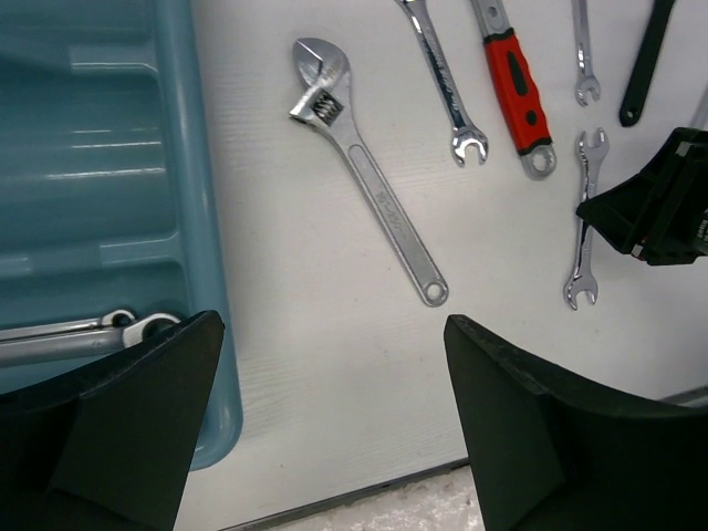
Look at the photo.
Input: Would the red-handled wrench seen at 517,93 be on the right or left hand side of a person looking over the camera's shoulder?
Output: Right
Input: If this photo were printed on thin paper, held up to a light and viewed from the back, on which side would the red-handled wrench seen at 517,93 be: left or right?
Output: Left
